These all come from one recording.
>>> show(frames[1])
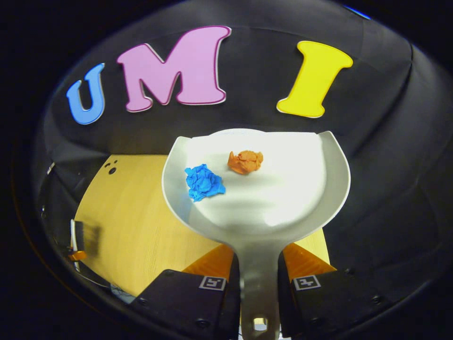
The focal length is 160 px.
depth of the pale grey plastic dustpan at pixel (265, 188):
161 mm
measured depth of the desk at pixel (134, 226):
317 mm
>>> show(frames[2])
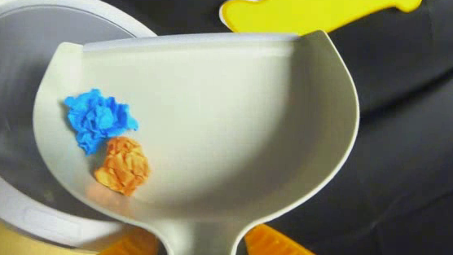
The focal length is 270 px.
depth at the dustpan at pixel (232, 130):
180 mm
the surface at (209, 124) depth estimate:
181 mm
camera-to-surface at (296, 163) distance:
168 mm
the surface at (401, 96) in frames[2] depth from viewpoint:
478 mm
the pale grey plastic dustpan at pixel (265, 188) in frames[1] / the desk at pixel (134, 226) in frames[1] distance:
360 mm
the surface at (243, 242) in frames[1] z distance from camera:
120 mm
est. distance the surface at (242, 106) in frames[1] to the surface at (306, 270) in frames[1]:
371 mm
